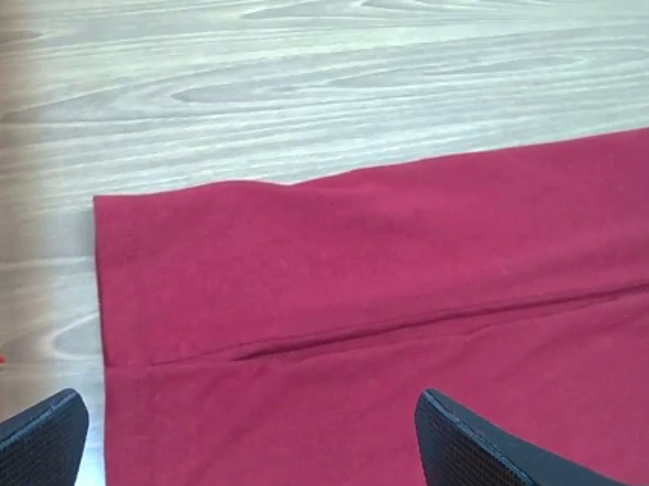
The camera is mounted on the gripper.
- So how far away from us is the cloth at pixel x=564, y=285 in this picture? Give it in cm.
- 39.2 centimeters
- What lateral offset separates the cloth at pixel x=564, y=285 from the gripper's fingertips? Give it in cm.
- right by 19.9 centimeters
